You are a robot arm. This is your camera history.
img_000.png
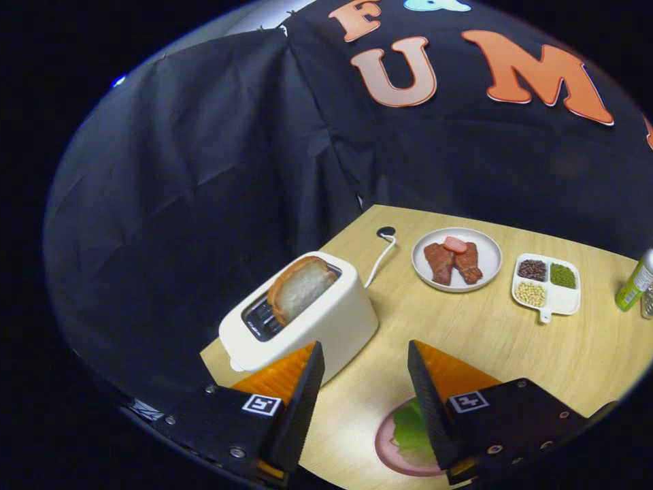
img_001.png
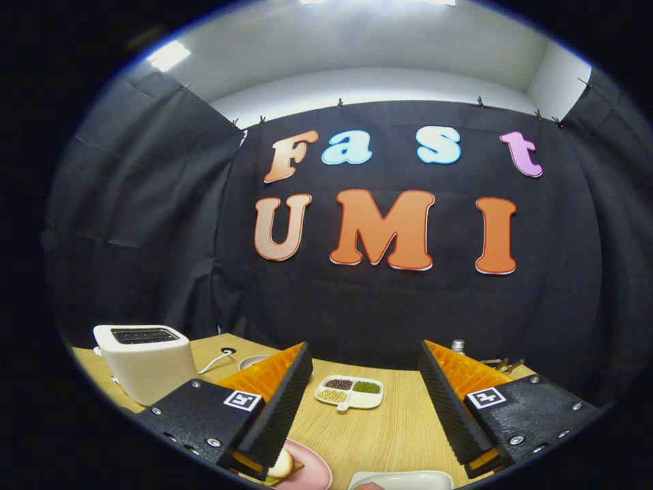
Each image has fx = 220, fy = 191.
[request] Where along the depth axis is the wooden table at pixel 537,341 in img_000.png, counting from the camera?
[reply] The picture puts the wooden table at pixel 537,341 in img_000.png at a depth of 201 millimetres.
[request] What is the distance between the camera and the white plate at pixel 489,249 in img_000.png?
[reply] The z-distance from the camera to the white plate at pixel 489,249 in img_000.png is 405 millimetres.
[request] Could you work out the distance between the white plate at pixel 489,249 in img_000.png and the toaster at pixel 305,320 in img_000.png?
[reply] The real-world distance between the white plate at pixel 489,249 in img_000.png and the toaster at pixel 305,320 in img_000.png is approximately 431 millimetres.
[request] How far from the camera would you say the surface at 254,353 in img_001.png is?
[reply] Relative to the camera, the surface at 254,353 in img_001.png sits at a depth of 642 millimetres.
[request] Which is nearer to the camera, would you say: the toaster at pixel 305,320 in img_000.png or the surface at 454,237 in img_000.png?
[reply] Depth-wise, of the toaster at pixel 305,320 in img_000.png and the surface at 454,237 in img_000.png, the nearer is the toaster at pixel 305,320 in img_000.png.
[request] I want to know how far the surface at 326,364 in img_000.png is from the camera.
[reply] Looking through the camera, the surface at 326,364 in img_000.png is about 283 millimetres away.
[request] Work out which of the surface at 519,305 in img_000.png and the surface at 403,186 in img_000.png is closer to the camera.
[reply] Between the surface at 519,305 in img_000.png and the surface at 403,186 in img_000.png, the one more in the foreground is the surface at 519,305 in img_000.png.
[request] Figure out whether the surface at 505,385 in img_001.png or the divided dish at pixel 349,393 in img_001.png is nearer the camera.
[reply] Out of the divided dish at pixel 349,393 in img_001.png and the surface at 505,385 in img_001.png, closest to the camera is the surface at 505,385 in img_001.png.
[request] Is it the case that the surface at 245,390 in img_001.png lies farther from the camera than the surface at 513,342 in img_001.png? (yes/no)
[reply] No
